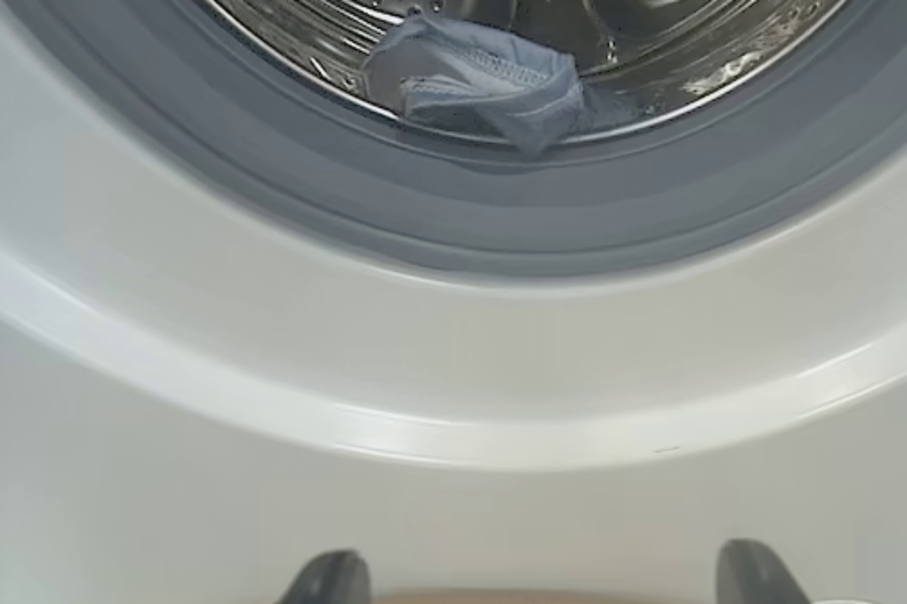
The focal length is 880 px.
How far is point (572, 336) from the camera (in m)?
0.328
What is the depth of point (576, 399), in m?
0.347
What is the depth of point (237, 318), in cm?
31.3
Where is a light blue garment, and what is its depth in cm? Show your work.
Pixel: (466, 78)
Edge pixels: (371, 54), (623, 121)
Apparent size = √((623 - 371)² + (121 - 54)²) = 261 px
Physical size ≈ 10.3 cm
Depth = focal length · physical size / apparent size = 880 · 10.3 / 261 = 34.7 cm
